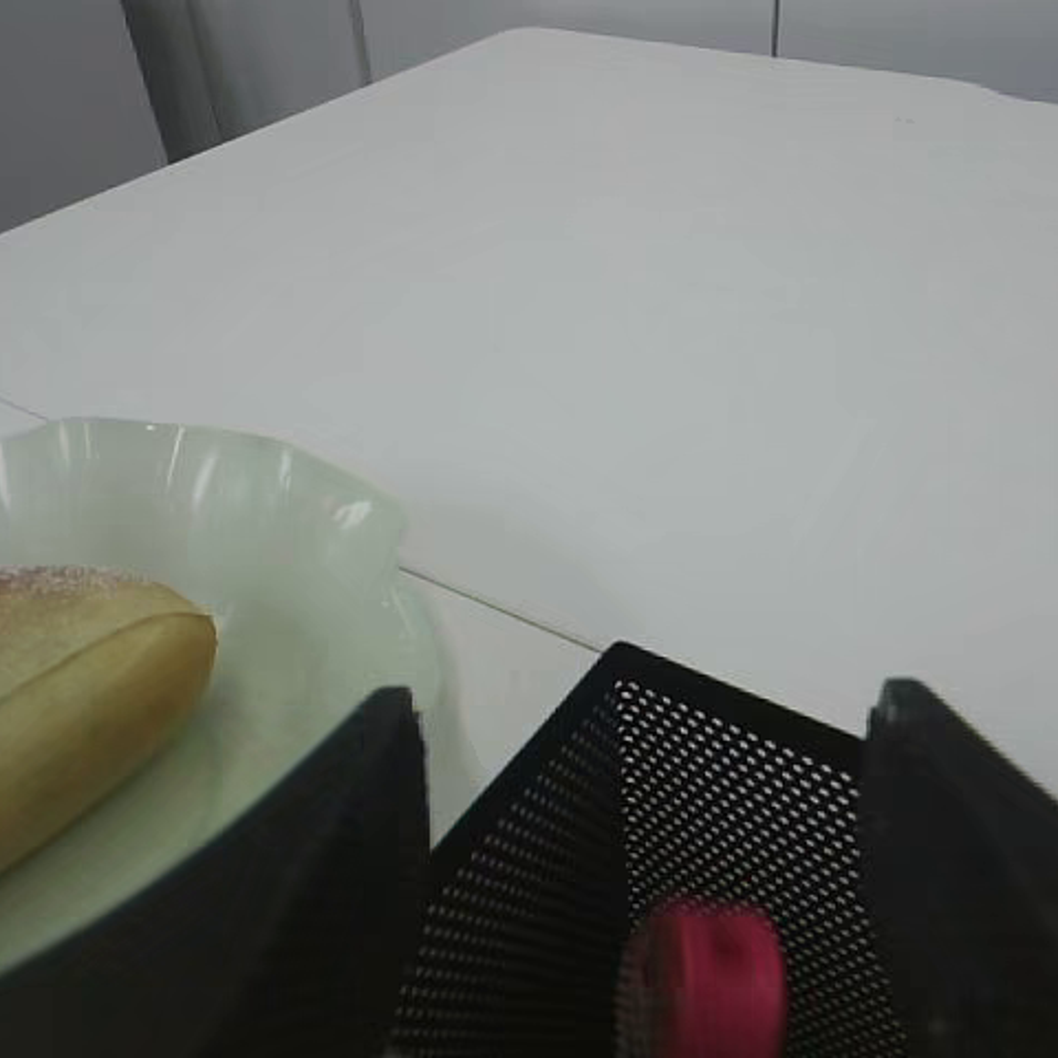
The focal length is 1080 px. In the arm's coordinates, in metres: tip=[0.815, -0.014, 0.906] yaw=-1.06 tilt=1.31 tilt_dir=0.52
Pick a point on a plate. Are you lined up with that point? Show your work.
Plate: pixel (272, 516)
Spot straight below the gripper: below the image
Gap right in the image ~ -0.111 m
Gap up in the image ~ 0.177 m
Image right, in the arm's axes = (cos(yaw), sin(yaw)) = (cos(-1.06), sin(-1.06)) = (0.489, -0.872)
Image up, in the arm's axes = (-sin(yaw), cos(yaw)) = (0.872, 0.489)
Move = gap right * image right + gap up * image up = -0.111 * (0.489, -0.872) + 0.177 * (0.872, 0.489) = (0.100, 0.183) m
Goal = tip + move = (0.815, -0.014) + (0.100, 0.183) = (0.915, 0.169) m
Length of the move = sqrt(0.100**2 + 0.183**2) = 0.209 m
Lined up (within 0.02 m)? 0.209 >= 0.02, so no
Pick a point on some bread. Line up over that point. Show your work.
Bread: pixel (51, 704)
Spot straight below the gripper: below the image
Gap right in the image ~ -0.139 m
Gap up in the image ~ 0.094 m
Image right, in the arm's axes = (cos(yaw), sin(yaw)) = (cos(-1.06), sin(-1.06)) = (0.489, -0.872)
Image up, in the arm's axes = (-sin(yaw), cos(yaw)) = (0.872, 0.489)
Move = gap right * image right + gap up * image up = -0.139 * (0.489, -0.872) + 0.094 * (0.872, 0.489) = (0.014, 0.167) m
Goal = tip + move = (0.815, -0.014) + (0.014, 0.167) = (0.829, 0.153) m
Length of the move = sqrt(0.014**2 + 0.167**2) = 0.168 m
Lined up to begin with (within 0.02 m)? 0.168 >= 0.02, so no
